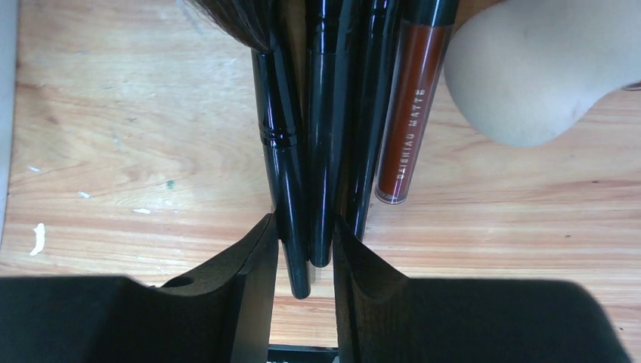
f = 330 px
Should the robot move its gripper left or right to get away from the reddish-brown tube at (409, 99)?
left

Which horizontal direction in the frame leads the beige sponge at (544, 68) to the reddish-brown tube at (409, 99)?
left

